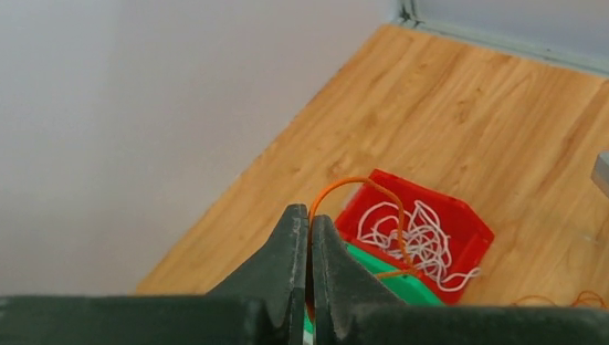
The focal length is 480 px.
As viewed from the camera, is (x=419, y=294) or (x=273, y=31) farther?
(x=273, y=31)

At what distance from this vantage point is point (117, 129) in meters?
0.66

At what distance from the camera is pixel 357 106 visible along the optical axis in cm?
88.1

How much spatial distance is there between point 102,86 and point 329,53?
0.45 meters

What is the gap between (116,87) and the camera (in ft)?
2.08

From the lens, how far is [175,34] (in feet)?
2.19

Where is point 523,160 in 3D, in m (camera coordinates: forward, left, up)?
(0.712, -0.330, 0.018)

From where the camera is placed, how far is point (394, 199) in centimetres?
66.2

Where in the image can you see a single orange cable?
(367, 181)

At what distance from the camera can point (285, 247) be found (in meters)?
0.11

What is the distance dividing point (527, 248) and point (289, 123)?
47.1 centimetres

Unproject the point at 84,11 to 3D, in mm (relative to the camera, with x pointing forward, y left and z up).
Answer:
(570, 264, 193)

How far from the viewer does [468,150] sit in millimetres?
752

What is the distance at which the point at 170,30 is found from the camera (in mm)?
660

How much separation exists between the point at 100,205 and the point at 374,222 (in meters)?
0.39

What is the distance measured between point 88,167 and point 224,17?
0.29m

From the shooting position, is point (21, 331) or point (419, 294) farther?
point (419, 294)

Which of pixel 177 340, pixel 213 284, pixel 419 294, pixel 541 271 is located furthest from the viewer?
pixel 213 284
